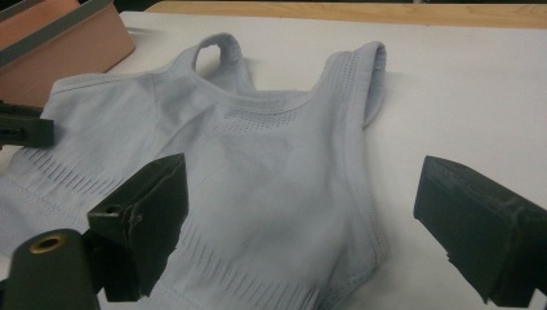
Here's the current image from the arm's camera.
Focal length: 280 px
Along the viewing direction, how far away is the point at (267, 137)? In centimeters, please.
24.3

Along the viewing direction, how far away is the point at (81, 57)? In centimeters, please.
38.9

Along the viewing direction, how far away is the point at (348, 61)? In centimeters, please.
24.6

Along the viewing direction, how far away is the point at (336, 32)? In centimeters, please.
35.8

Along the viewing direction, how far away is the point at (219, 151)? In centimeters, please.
23.5

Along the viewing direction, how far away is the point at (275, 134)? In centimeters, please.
24.3

